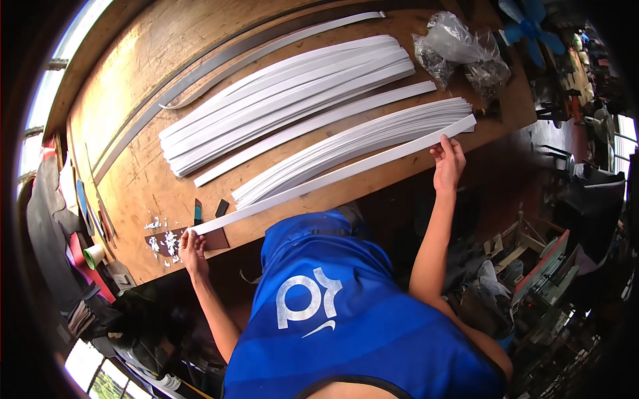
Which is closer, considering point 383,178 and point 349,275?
point 349,275

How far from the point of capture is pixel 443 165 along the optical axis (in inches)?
14.94

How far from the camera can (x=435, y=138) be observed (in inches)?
15.64

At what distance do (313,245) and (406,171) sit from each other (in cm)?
36.3

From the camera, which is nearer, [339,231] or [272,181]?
[339,231]

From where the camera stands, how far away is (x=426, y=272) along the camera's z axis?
363 mm

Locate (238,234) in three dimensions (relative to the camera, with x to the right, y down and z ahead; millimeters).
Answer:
(-285, 107, 580)

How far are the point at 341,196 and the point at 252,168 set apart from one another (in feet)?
0.866

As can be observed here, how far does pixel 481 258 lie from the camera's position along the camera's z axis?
1.284 metres

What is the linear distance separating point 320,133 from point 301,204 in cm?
20.4

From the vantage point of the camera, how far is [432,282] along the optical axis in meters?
0.344

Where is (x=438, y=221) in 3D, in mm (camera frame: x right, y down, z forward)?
(221, 43, 380)

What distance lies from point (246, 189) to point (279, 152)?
0.458 ft

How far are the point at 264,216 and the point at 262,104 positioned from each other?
31.6cm

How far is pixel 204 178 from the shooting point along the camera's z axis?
0.527m

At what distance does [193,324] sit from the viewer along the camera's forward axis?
55.86 inches

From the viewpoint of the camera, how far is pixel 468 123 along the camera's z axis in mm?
368

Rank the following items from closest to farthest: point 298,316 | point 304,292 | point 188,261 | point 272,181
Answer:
point 298,316
point 304,292
point 188,261
point 272,181

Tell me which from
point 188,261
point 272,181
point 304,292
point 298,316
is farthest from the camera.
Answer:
point 272,181

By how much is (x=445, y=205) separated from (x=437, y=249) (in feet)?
0.304

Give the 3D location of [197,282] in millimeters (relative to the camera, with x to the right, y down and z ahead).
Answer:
(-325, 199, 392)

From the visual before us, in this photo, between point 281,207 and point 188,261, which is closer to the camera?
point 188,261

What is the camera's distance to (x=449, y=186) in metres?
0.370
